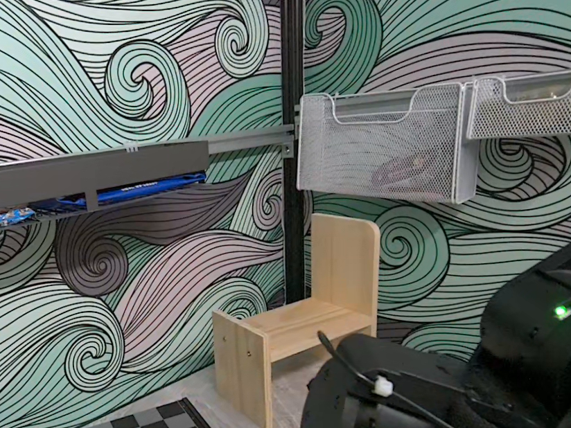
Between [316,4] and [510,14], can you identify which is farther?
[316,4]

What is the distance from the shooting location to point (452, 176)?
738 mm

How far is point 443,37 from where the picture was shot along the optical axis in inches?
32.35

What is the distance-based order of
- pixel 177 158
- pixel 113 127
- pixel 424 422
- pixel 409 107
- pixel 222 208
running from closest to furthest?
pixel 424 422
pixel 177 158
pixel 113 127
pixel 409 107
pixel 222 208

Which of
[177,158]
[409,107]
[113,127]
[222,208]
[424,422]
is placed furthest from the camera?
[222,208]

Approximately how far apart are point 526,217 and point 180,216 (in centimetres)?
51.3

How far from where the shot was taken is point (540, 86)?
67.9cm

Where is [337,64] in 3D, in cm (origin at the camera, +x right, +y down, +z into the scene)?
(7.6, -24.3, 92.8)

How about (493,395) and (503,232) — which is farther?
(503,232)

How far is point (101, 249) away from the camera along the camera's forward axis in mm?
702

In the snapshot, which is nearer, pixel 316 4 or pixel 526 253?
pixel 526 253

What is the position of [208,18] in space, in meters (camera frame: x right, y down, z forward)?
(-0.139, -0.305, 0.828)

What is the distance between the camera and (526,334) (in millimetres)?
269

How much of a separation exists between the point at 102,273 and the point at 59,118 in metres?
0.232

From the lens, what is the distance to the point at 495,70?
31.02 inches

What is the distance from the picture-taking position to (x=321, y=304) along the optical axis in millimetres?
832

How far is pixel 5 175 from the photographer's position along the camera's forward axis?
0.443 meters

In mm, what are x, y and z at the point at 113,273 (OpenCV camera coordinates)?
(-282, 90, 721)

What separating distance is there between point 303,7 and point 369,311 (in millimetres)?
538

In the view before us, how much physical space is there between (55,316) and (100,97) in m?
0.320

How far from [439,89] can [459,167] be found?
10.2 centimetres

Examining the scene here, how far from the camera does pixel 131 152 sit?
56.1cm

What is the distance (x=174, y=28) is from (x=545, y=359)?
0.694m
